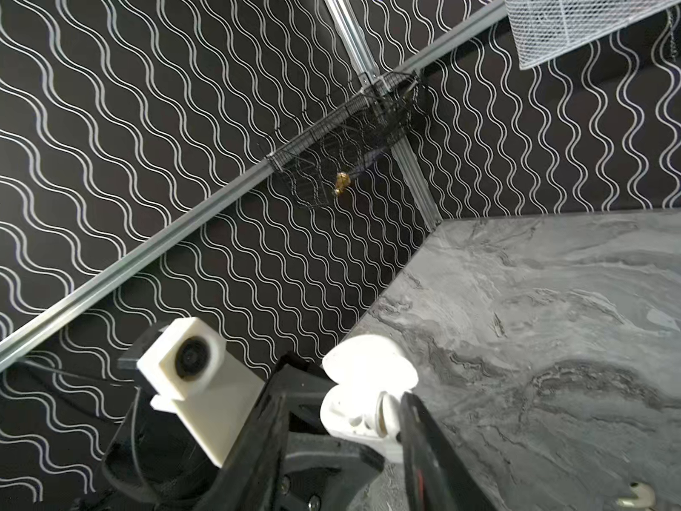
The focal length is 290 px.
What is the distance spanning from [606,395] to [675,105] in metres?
0.424

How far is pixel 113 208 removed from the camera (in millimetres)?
471

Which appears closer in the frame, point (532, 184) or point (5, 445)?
point (5, 445)

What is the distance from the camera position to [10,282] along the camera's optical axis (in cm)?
41.1

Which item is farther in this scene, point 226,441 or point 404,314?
point 404,314

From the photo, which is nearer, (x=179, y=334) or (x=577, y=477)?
(x=179, y=334)

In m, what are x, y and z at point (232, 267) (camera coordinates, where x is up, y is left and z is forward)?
(-0.021, 0.218, 0.581)

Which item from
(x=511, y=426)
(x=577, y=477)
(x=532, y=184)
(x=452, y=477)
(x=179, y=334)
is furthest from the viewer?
(x=532, y=184)

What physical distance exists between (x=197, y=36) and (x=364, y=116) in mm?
392

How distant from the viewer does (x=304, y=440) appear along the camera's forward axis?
0.471ft

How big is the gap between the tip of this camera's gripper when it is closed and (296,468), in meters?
0.073

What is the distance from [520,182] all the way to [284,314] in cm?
61.1

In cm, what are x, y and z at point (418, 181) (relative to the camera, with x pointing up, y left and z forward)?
(20.9, -23.3, 84.4)

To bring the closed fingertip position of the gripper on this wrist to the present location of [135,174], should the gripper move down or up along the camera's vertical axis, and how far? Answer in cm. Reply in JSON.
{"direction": "up", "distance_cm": 17.7}

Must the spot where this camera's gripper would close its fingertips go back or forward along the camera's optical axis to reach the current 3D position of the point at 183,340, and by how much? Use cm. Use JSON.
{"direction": "forward", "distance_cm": 6.0}

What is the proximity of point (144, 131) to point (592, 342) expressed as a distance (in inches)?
29.36

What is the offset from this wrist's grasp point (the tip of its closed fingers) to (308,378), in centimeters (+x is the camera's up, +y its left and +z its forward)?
(-2.2, 2.0, 8.1)

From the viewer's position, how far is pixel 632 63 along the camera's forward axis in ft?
1.391

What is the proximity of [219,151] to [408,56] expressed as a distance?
477 mm

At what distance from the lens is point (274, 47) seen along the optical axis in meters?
0.606

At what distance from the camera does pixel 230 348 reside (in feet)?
1.927

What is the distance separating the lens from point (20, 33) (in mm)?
398

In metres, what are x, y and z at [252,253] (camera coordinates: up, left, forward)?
(0.005, 0.185, 0.601)

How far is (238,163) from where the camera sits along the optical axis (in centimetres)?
57.5

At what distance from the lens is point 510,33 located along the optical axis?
1.652 feet

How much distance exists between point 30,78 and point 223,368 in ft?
1.733

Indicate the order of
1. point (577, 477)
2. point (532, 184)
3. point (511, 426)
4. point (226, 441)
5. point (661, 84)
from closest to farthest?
point (226, 441) → point (577, 477) → point (511, 426) → point (661, 84) → point (532, 184)
